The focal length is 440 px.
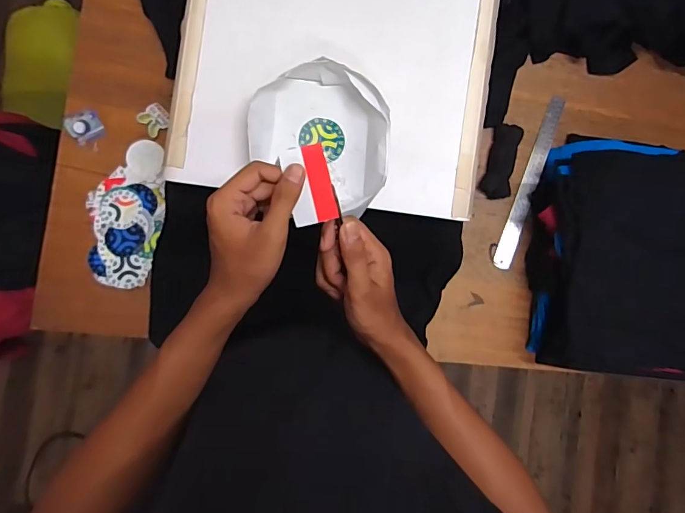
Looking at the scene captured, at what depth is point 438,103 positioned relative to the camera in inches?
22.17

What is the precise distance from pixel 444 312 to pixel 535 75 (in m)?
0.455

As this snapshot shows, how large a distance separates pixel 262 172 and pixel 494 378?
55.64 inches

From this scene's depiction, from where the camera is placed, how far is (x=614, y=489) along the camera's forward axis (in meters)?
1.628

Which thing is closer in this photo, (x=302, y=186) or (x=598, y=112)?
(x=302, y=186)

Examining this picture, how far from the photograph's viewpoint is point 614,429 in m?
1.595

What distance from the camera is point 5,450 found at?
151.9cm

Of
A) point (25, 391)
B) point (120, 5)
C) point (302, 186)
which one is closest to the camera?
point (302, 186)

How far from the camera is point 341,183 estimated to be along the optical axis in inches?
22.13

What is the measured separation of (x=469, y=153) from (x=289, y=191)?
0.302 m

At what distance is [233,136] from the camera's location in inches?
22.43

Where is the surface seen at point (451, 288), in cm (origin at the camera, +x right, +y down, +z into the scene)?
(18.9, 5.4, 74.6)

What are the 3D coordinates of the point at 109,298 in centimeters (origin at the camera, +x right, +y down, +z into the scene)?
(-34.5, 6.0, 71.5)

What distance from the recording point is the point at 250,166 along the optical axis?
1.289 ft

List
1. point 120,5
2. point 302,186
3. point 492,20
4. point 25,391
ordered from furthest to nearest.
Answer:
point 25,391 → point 120,5 → point 492,20 → point 302,186

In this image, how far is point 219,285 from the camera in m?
0.392

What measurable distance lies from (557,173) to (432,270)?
0.255 meters

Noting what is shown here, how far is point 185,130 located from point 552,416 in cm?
158.5

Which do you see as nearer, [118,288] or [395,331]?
[395,331]

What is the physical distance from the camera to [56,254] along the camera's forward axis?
0.707 m

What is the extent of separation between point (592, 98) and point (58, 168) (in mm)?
890

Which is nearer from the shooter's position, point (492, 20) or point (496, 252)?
point (492, 20)

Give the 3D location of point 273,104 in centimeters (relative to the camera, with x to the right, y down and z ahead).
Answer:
(-8.4, -19.1, 55.0)
